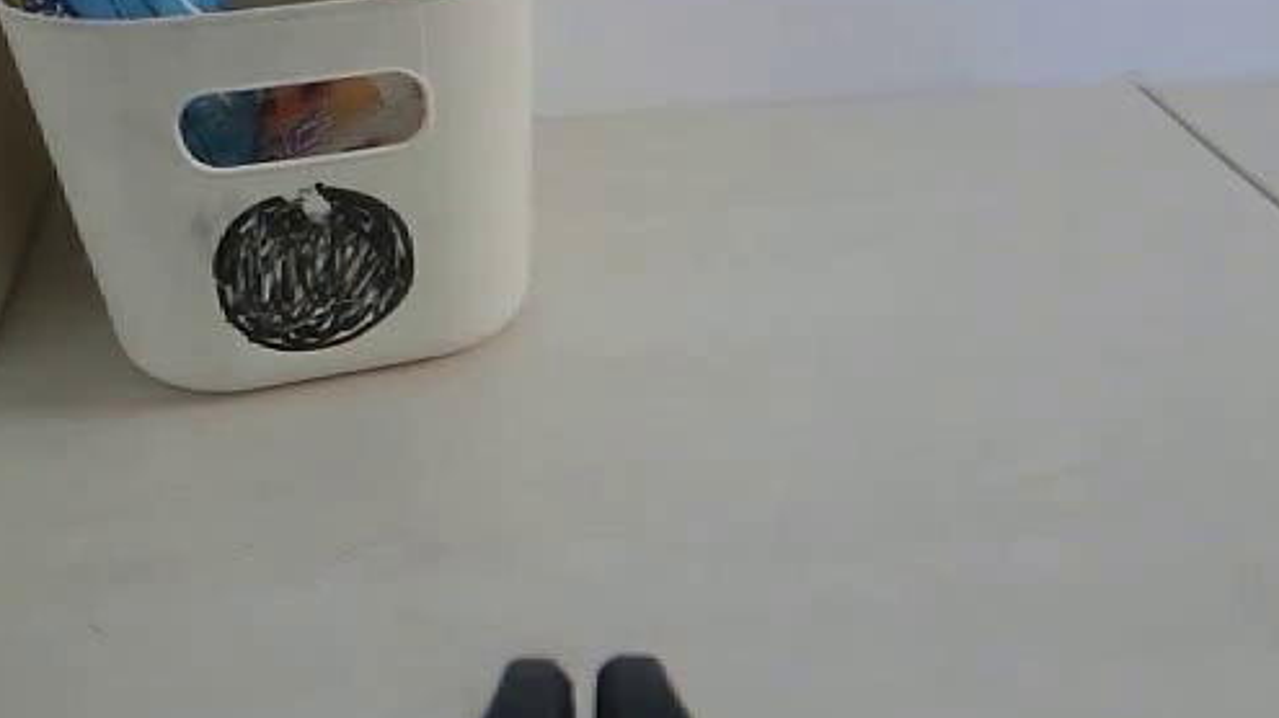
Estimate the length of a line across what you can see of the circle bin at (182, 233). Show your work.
Real span: about 15.8 cm
Opposite edges: (37, 114), (530, 114)
Apparent span = 530 - 37 = 493 px
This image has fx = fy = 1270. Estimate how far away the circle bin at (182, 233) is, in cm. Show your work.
Depth = focal length * real span / apparent span = 1270 * 15.8 / 493 = 40.7 cm
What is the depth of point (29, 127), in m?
0.535
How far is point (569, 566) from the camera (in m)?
0.392
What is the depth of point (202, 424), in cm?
45.5
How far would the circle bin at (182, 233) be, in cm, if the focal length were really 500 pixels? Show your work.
Depth = focal length * real span / apparent span = 500 * 15.8 / 493 = 16.0 cm
